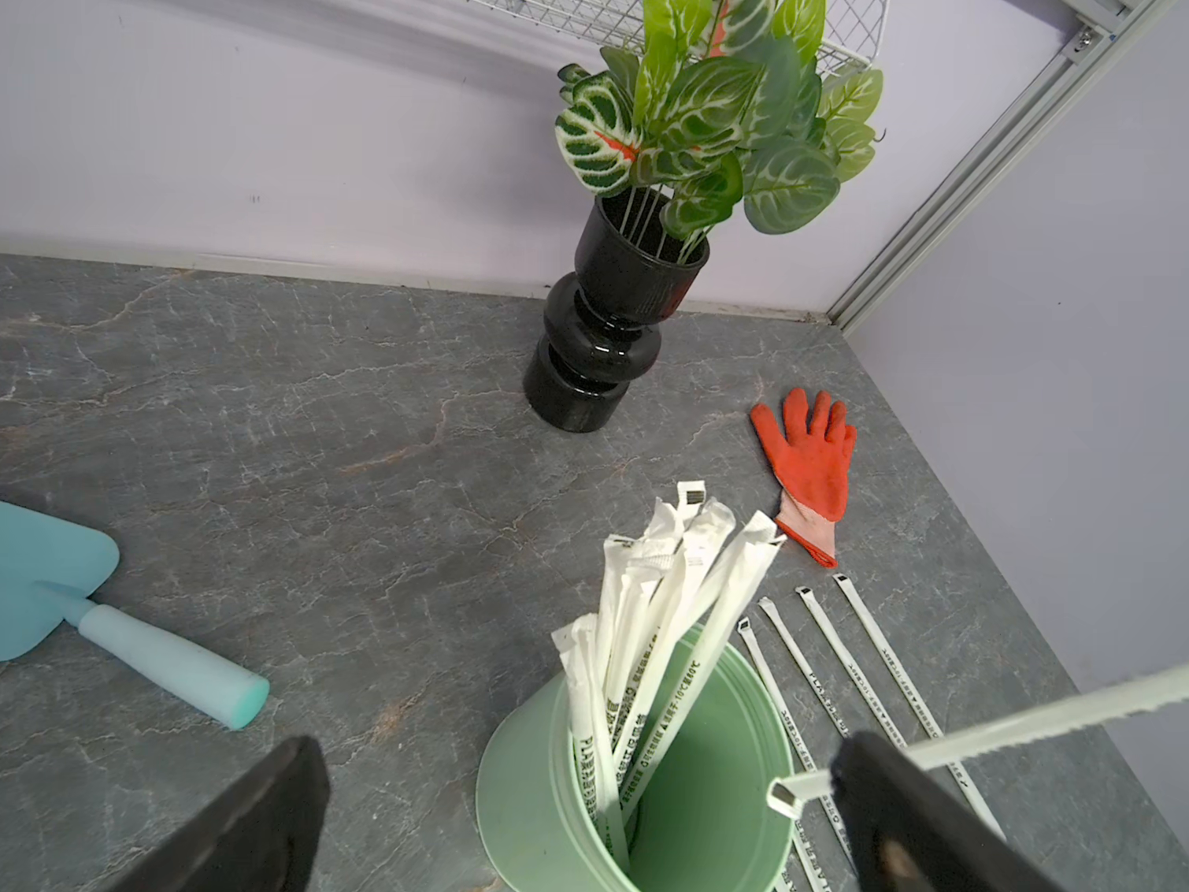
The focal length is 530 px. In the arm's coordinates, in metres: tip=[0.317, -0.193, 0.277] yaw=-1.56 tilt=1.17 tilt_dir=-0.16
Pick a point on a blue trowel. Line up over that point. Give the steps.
Blue trowel: pixel (3, 572)
Where the gripper would land: (395, 861)
Offset right in the image ~ -0.229 m
Offset up in the image ~ 0.114 m
Image right, in the arm's axes = (cos(yaw), sin(yaw)) = (cos(-1.56), sin(-1.56)) = (0.011, -1.000)
Image up, in the arm's axes = (-sin(yaw), cos(yaw)) = (1.000, 0.011)
Move = offset right * image right + offset up * image up = -0.229 * (0.011, -1.000) + 0.114 * (1.000, 0.011) = (0.111, 0.230) m
Target = tip + move = (0.317, -0.193) + (0.111, 0.230) = (0.428, 0.037) m
Distance to move = sqrt(0.111**2 + 0.230**2) = 0.255 m
Lined up before the move (within 0.02 m)? 0.255 >= 0.02, so no
